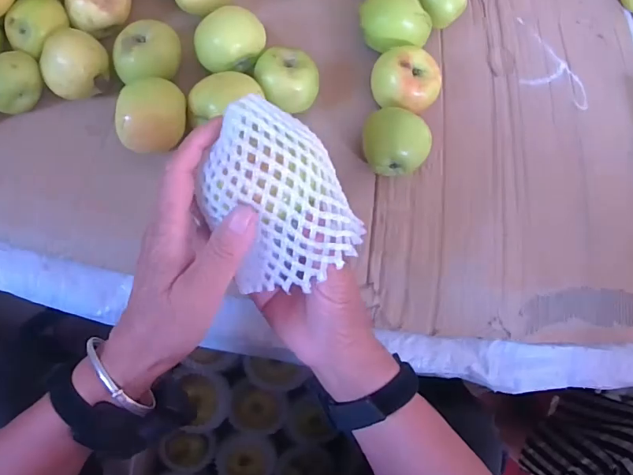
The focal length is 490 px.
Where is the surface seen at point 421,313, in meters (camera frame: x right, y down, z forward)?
(0.091, 0.066, 0.406)

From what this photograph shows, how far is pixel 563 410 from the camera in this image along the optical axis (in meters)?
0.631

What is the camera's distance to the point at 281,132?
0.837 feet

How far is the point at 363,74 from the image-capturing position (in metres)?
0.451

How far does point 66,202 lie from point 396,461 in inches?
12.96

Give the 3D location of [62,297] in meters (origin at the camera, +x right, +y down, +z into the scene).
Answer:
(-0.208, 0.056, 0.363)

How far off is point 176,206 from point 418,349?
251 millimetres

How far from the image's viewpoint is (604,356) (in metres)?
0.438

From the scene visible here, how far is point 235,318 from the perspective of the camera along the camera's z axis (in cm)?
37.9

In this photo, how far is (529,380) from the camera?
422mm

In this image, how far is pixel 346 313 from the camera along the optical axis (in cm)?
29.6

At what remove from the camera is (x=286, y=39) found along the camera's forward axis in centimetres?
43.8

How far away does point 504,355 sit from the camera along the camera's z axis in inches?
16.42

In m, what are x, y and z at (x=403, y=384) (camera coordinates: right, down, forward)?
(0.062, 0.100, 0.317)

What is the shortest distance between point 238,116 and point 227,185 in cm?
3.7
